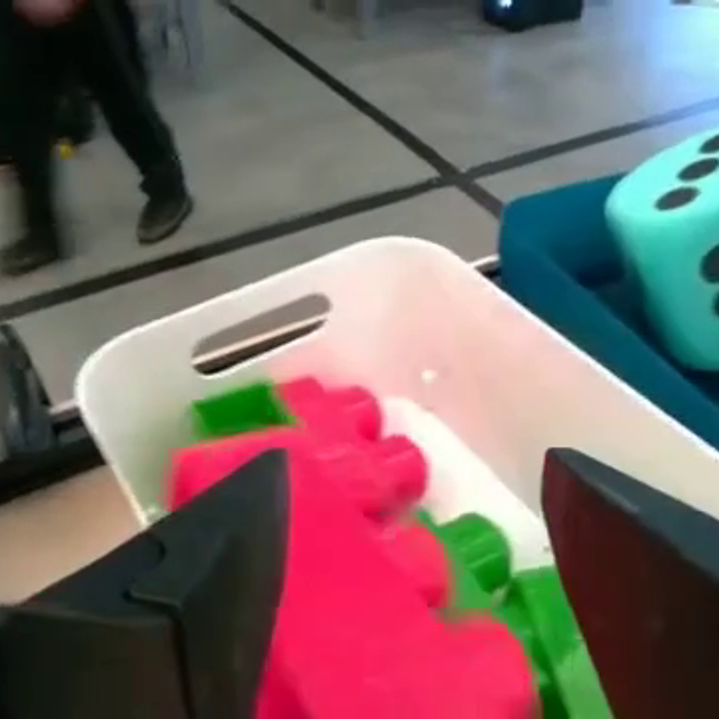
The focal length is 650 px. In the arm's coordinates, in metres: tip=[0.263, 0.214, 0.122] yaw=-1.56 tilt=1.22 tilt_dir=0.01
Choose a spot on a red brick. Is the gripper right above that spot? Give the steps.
Red brick: pixel (326, 530)
Spot straight below the gripper: (412, 639)
Error right in the image ~ -0.021 m
Error up in the image ~ 0.027 m
Image right, in the arm's axes = (cos(yaw), sin(yaw)) = (cos(-1.56), sin(-1.56)) = (0.011, -1.000)
Image up, in the arm's axes = (-sin(yaw), cos(yaw)) = (1.000, 0.011)
Move = error right * image right + error up * image up = -0.021 * (0.011, -1.000) + 0.027 * (1.000, 0.011) = (0.027, 0.021) m
Target = tip + move = (0.263, 0.214) + (0.027, 0.021) = (0.290, 0.235) m
Distance to move = sqrt(0.027**2 + 0.021**2) = 0.034 m
Lined up (within 0.02 m)? 0.034 >= 0.02, so no
